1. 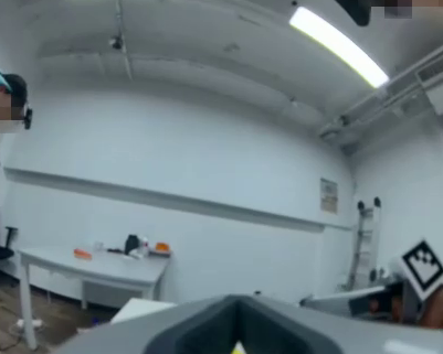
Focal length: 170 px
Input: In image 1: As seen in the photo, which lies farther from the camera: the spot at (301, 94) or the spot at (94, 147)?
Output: The spot at (301, 94)
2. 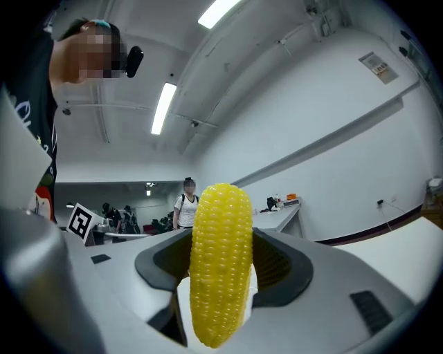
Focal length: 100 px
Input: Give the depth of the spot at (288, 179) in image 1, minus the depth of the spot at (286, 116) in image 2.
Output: 0.94 meters
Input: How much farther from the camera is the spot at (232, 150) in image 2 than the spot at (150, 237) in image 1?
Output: 0.52 meters
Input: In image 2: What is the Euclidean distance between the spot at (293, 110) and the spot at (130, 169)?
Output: 3.91 meters
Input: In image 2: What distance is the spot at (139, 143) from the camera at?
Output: 2.67 meters
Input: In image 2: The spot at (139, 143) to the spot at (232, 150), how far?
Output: 2.87 meters
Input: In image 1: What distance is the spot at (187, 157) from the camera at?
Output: 2.02 meters
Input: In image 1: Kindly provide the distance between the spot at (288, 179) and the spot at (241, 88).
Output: 1.46 meters
